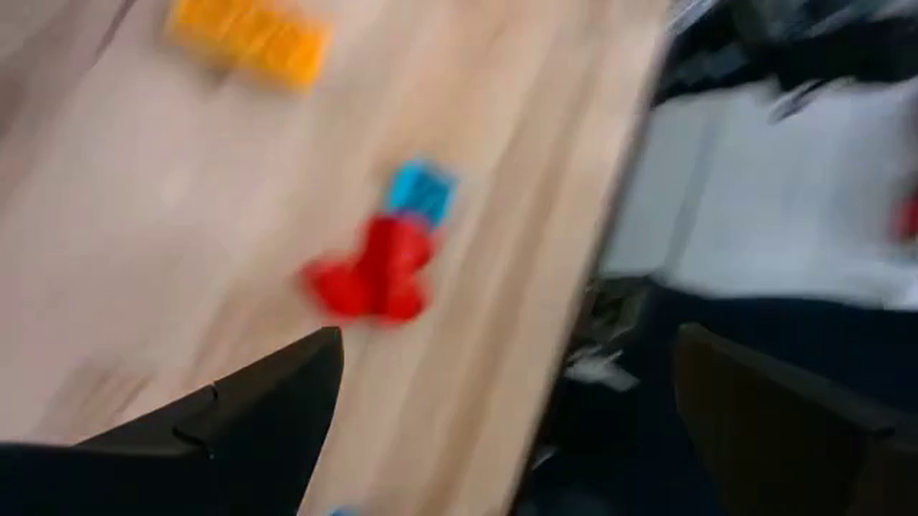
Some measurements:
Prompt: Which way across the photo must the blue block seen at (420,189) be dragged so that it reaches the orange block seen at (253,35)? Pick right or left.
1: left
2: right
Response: 1

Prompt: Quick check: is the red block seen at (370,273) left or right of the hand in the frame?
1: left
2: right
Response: 1

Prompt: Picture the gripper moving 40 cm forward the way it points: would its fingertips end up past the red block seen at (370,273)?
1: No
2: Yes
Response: 2

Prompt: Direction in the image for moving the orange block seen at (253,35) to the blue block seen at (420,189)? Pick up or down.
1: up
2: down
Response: 2

